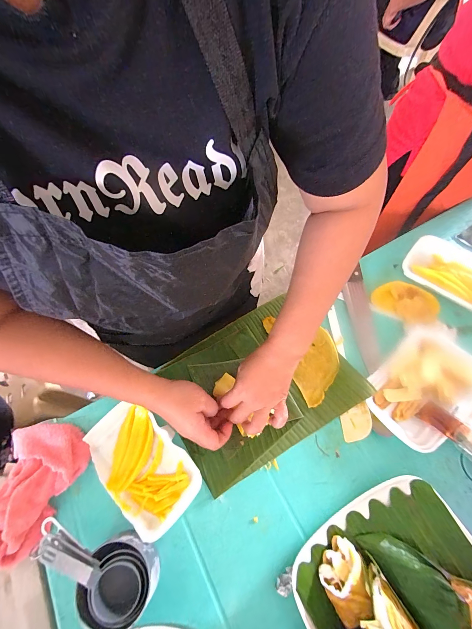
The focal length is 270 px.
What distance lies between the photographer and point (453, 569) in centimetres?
34.2

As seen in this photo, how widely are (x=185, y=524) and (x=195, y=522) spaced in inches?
0.56

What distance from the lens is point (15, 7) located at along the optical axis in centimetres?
11.9

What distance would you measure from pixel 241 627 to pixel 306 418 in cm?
27.1

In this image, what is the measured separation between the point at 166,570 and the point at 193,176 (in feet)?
1.568

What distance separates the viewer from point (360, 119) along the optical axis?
0.721 feet

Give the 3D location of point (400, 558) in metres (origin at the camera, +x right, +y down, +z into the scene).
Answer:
(0.207, 0.309, 0.334)

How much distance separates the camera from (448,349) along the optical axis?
45.7 cm

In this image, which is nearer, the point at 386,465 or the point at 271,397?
the point at 271,397

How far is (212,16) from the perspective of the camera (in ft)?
0.464

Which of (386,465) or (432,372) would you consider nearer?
(386,465)

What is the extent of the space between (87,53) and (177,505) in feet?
1.523

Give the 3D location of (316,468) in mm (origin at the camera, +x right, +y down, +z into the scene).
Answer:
(121, 235, 403)

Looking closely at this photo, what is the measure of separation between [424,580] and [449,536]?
0.235ft

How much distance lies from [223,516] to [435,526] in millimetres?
288

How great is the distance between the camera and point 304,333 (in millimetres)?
339

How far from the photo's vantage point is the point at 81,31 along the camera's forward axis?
0.130 meters

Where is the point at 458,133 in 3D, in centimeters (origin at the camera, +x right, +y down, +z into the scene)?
(38.9, -31.6, 47.9)

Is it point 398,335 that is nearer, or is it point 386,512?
point 386,512

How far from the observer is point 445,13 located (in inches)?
50.88

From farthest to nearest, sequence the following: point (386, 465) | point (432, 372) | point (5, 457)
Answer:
point (5, 457) → point (432, 372) → point (386, 465)

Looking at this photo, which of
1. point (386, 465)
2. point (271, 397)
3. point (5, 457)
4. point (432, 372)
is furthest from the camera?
point (5, 457)

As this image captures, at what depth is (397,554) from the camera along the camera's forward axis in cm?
33.8
